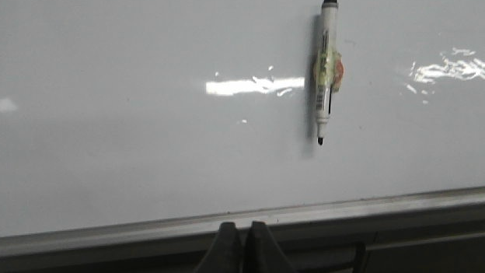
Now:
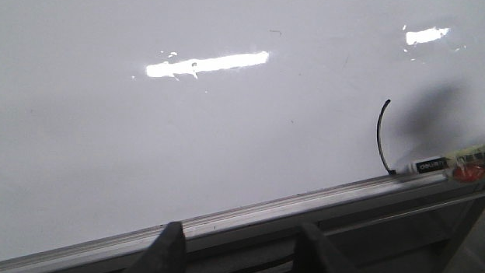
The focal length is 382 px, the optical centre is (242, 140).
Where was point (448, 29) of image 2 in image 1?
out of view
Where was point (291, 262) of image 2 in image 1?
[349, 270]
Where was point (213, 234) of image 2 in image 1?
[276, 227]
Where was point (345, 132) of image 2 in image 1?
[413, 142]
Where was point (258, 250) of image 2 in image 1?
[315, 253]
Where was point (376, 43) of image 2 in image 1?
[451, 56]
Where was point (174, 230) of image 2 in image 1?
on the gripper
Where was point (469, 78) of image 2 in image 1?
out of view
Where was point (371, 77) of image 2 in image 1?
[443, 89]
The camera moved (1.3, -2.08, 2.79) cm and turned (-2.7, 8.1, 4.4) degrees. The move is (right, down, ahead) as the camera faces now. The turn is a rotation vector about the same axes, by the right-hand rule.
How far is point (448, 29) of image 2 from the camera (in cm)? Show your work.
Match in image 1: out of view, so can't triangulate
Depth: about 40.4 cm
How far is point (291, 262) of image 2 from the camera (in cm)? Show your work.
Match in image 1: (349, 270)
Lens distortion: small
Corrected for the turn = (349, 270) rotated by (2.7, -8.1, -4.4) degrees = (300, 241)
Disparity in y = 241 - 262 = -21 px
Pixels from centre = 241 - 140 = 101 px
Depth = (focal length * move down - pixels from centre * move ahead) / disparity = (382 * (-2.08) - 101 * 2.79) / (-21) = (-794.56 - 281.79) / (-21) = -1076.35 / (-21) = 51.3 cm
